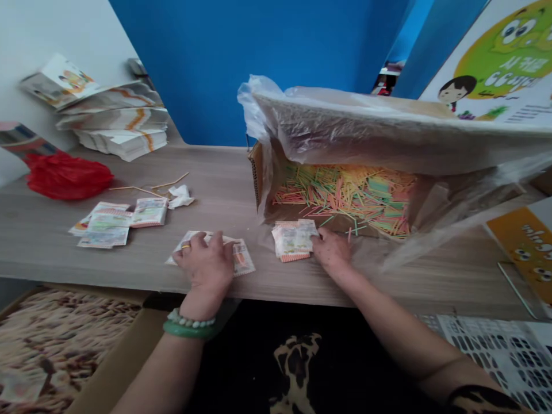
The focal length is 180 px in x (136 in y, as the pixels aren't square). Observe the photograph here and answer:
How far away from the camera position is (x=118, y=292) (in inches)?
17.74

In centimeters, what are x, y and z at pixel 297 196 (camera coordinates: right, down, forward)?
(6.2, -3.8, 49.6)

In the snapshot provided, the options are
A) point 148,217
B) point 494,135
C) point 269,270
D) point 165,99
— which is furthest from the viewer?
point 165,99

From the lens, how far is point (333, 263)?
0.309 metres

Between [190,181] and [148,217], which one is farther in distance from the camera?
[190,181]

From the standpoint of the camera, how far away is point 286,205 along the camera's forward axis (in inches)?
18.90

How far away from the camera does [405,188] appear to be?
45.5 centimetres

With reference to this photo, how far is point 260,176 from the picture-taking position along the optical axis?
0.968 feet

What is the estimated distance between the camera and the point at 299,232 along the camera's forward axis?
0.423 metres

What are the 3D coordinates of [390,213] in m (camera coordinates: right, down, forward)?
(0.306, 0.023, 0.448)

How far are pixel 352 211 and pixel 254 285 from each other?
1.081 feet

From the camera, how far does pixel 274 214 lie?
460 mm

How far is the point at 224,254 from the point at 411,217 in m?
0.464

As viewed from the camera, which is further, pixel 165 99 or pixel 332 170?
pixel 165 99

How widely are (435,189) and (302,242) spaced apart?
0.288 metres

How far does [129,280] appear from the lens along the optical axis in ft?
1.268

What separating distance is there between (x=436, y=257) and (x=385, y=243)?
0.138m

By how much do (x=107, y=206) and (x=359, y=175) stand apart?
2.041 feet

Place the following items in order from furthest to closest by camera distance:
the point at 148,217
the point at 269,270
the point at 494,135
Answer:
1. the point at 148,217
2. the point at 269,270
3. the point at 494,135

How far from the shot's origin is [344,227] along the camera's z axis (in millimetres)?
441

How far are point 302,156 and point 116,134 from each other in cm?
66.1

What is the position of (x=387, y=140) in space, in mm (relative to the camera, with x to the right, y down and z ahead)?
(121, -96, 187)

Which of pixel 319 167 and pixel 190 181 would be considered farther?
pixel 190 181
